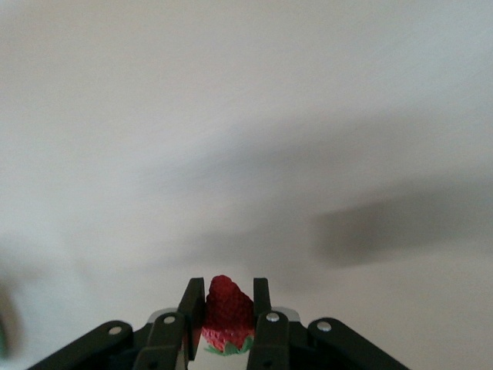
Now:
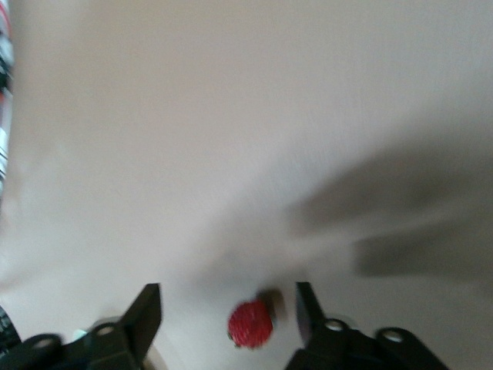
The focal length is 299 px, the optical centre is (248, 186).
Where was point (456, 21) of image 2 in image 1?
[212, 173]
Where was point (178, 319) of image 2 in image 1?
[35, 274]
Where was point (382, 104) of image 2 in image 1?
[179, 193]
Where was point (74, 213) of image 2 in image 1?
out of view
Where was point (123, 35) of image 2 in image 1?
[25, 57]
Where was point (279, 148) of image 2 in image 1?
[125, 191]
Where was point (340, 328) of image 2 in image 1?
on the gripper
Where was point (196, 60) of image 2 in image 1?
[82, 111]
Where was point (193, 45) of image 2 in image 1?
[82, 100]
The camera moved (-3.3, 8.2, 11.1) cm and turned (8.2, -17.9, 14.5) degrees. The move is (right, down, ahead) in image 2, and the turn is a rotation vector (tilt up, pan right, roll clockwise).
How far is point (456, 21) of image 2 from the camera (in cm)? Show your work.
Match in image 1: (212, 173)
Lens distortion: small
Without the rotation = (212, 173) rotated by (-8.2, 17.9, -14.5) degrees = (309, 213)
Parallax in y = 213 - 21 = 192 px
Pixels from centre = 213 - 186 = 27 px
Depth = (focal length · move down - pixels from centre · move ahead) / parallax = (299 · 8.2 - 27 · 11.1) / 192 = (2451.8 - 299.7) / 192 = 2152.1 / 192 = 11.2 cm
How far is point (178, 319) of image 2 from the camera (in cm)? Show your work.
Match in image 1: (35, 274)
Lens distortion: small
Without the rotation = (35, 274) rotated by (-8.2, 17.9, -14.5) degrees = (174, 343)
Parallax in y = 343 - 319 = 24 px
Pixels from centre = 343 - 186 = 157 px
Depth = (focal length · move down - pixels from centre · move ahead) / parallax = (299 · 8.2 - 157 · 11.1) / 24 = (2451.8 - 1742.7) / 24 = 709.1 / 24 = 29.5 cm
